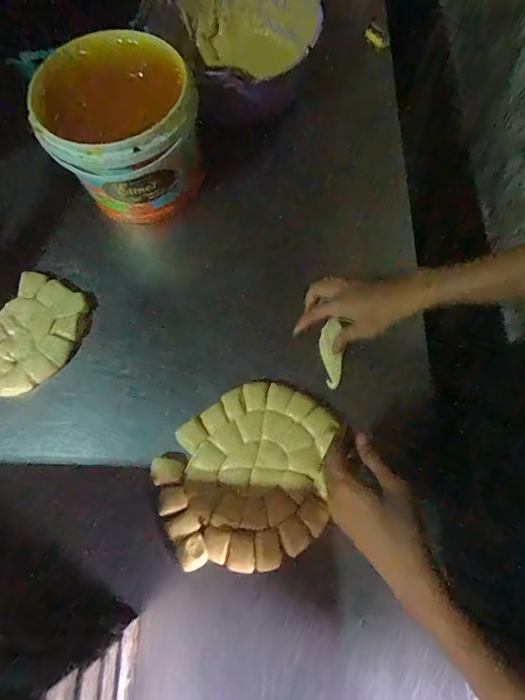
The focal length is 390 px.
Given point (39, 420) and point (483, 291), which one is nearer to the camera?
point (483, 291)

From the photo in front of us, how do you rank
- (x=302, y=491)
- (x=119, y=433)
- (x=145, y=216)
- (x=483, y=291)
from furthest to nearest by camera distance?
(x=145, y=216)
(x=119, y=433)
(x=302, y=491)
(x=483, y=291)

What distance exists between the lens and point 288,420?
522mm

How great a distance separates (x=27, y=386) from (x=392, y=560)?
0.520m

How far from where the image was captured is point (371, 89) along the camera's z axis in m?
0.686

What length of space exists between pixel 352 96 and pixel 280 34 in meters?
0.234

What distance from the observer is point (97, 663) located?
36.1 cm

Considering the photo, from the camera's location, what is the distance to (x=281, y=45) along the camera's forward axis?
0.784 meters

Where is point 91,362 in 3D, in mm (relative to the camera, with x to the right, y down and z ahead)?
(-252, 19, 584)

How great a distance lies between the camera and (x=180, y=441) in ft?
1.741

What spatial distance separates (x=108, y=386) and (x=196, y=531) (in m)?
0.241

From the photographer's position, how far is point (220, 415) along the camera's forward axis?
21.13 inches

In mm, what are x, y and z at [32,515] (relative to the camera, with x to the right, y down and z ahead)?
(-357, 258, 614)

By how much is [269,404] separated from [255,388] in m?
0.031

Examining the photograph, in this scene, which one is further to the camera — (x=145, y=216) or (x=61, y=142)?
(x=145, y=216)

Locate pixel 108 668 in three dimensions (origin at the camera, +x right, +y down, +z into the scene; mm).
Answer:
(-149, 309, 382)

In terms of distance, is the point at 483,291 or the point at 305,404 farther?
the point at 305,404

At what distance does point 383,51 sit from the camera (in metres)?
0.792

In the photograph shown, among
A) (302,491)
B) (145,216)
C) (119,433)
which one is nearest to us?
(302,491)

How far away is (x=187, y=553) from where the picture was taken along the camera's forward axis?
0.470 m

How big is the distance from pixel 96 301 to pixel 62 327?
0.063 meters

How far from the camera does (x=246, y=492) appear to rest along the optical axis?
493 millimetres

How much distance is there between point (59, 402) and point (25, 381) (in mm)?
59
